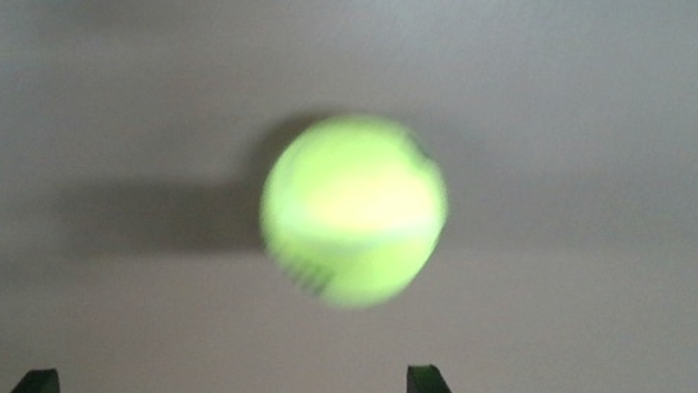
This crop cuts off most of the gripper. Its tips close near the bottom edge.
**Question:** Is the ball @ <354, 207> right of the gripper or left of it? Answer in a sentence.
**Answer:** To grasp the ball @ <354, 207>, the jaws have to slide right.

**Question:** please estimate depth for the ball @ <354, 207>
Measure in cm. Answer in a sentence.
**Answer:** From the look of it, the ball @ <354, 207> is 19.7 centimeters from the camera.

